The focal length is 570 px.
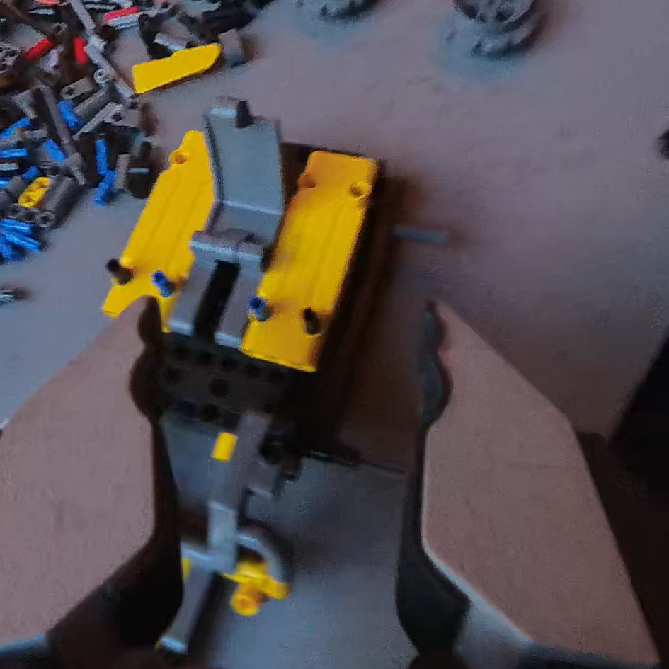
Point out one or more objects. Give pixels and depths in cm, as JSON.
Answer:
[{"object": "partly built model", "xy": [253, 249], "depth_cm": 17.3}, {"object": "dark table", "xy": [533, 190], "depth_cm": 21.8}]

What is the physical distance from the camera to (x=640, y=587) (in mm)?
70

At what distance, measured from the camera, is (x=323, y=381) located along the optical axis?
176mm

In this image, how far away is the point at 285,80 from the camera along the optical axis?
24.7cm

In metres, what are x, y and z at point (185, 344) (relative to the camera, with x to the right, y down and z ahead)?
(-0.048, 0.004, 0.180)

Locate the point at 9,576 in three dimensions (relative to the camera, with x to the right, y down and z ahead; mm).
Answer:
(-39, 29, 65)

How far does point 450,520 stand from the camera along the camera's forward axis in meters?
0.076

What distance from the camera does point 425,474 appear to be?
0.274 ft

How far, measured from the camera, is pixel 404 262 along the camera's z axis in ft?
0.699

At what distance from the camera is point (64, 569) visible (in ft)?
0.217

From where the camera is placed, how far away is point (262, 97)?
9.63 inches
